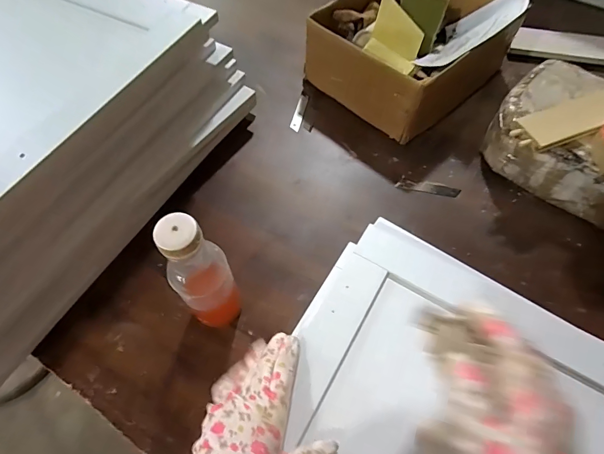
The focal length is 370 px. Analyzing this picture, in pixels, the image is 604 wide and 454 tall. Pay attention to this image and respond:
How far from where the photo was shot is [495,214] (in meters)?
0.566

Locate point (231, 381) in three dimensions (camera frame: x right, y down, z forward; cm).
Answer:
(-6.8, 14.9, 36.1)

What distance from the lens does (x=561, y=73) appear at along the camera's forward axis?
57.0 centimetres

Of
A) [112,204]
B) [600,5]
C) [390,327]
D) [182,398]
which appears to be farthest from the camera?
[600,5]

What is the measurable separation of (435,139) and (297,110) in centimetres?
24.5

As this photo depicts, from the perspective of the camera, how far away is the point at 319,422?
1.141 feet

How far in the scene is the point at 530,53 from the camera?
714 millimetres

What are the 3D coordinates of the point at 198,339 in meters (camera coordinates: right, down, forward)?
(-0.132, 0.143, 0.476)

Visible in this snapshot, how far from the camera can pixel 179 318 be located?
499mm

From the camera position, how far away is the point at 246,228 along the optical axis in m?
0.547

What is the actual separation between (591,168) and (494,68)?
0.292 m

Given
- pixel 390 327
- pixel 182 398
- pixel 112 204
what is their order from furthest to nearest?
pixel 112 204
pixel 182 398
pixel 390 327

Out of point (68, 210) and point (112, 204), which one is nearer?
point (68, 210)

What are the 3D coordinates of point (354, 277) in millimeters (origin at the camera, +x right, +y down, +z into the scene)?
(58, 55, 411)

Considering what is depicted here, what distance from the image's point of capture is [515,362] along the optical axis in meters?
0.237

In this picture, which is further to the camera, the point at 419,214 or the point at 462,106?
the point at 462,106

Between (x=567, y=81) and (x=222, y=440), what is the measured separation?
66.0 centimetres

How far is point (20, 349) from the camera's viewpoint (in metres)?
0.456

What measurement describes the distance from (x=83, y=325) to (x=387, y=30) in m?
0.642

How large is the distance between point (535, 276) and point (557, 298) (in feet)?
0.120

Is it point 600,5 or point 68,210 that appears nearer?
point 68,210

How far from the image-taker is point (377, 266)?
417 mm

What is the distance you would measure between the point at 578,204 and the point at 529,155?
4.05 inches
